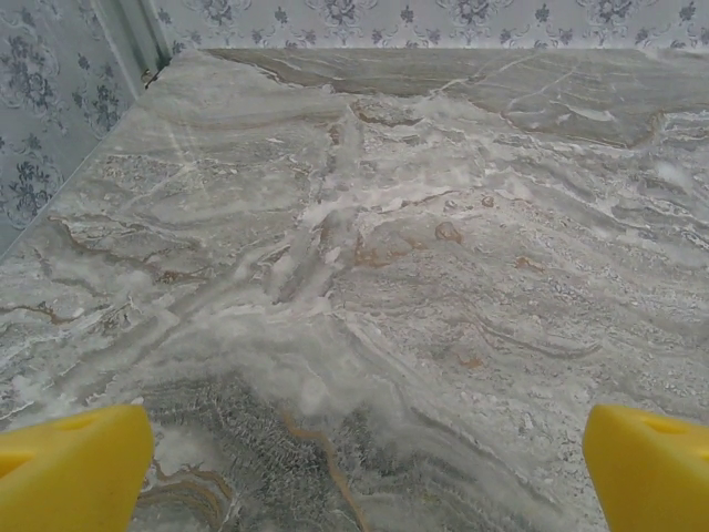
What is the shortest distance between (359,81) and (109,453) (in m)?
0.320

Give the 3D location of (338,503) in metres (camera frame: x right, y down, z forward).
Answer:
(-0.007, 0.082, 0.149)

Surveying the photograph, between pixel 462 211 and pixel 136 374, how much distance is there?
17.8cm

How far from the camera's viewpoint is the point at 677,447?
70 millimetres

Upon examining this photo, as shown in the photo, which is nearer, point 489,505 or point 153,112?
point 489,505

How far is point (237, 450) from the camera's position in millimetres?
162

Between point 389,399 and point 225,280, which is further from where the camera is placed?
point 225,280

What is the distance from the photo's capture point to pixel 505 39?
39.2 cm

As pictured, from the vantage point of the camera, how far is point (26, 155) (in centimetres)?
31.9

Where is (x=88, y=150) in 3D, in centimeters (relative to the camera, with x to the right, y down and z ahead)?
(-24.1, -10.3, 38.2)

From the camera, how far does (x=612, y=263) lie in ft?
0.689

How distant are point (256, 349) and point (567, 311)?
0.139 m

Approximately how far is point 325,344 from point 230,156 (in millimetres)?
157

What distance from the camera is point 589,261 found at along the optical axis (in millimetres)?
212

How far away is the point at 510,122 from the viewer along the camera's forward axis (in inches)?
11.54

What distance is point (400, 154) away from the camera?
0.905 feet

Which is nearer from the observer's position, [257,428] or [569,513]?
[569,513]

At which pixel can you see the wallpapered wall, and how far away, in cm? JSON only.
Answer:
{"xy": [44, 100], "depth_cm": 33.3}
